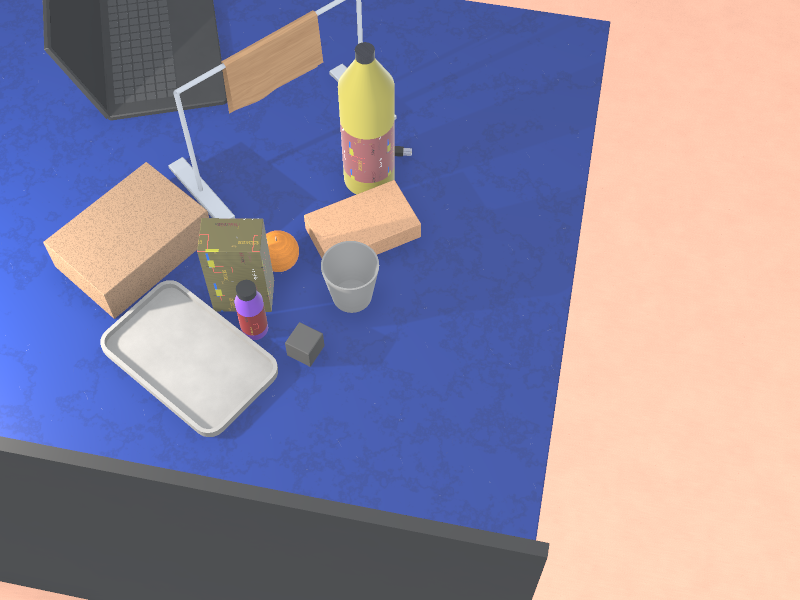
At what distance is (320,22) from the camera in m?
2.10

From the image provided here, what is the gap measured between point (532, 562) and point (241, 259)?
1.986 feet

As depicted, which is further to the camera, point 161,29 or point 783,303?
point 783,303

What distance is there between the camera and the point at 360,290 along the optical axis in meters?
1.70

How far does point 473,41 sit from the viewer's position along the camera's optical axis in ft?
6.81

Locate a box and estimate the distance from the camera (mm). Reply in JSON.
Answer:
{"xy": [234, 259], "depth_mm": 1642}

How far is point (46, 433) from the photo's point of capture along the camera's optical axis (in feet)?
5.46

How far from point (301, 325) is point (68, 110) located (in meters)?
0.65

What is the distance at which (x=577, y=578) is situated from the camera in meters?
2.21

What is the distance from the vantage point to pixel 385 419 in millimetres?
1678

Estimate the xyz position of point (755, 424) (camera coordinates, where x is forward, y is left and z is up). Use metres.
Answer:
(2.384, -0.767, -0.268)

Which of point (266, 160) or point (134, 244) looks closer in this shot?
point (134, 244)

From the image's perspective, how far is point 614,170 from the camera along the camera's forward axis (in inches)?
107.69

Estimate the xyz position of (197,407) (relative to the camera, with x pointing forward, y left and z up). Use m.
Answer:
(1.684, 0.308, -0.164)

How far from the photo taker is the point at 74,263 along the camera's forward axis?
1.73 metres

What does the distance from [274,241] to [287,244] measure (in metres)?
0.02

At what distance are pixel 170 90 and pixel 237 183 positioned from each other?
240 mm

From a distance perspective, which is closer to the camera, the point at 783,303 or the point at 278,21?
the point at 278,21
